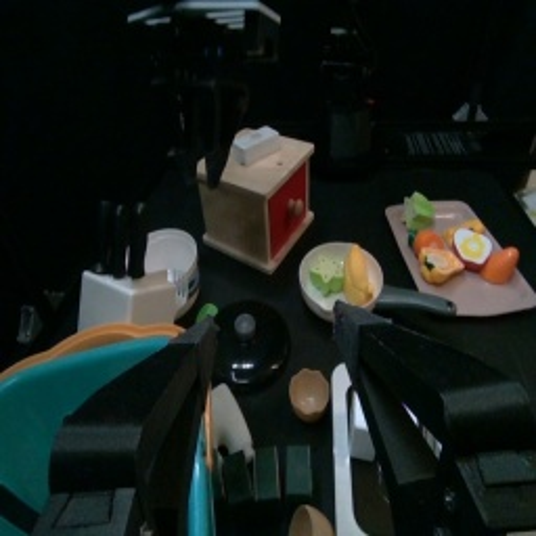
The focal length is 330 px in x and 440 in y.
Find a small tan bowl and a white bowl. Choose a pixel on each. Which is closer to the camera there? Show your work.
Small tan bowl: at (308, 390), depth ≈ 35.9 cm
White bowl: at (323, 306), depth ≈ 42.4 cm
Comparison: 35.9 < 42.4
Answer: small tan bowl
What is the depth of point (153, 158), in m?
0.770
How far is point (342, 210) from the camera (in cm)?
59.1
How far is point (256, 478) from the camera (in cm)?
28.2
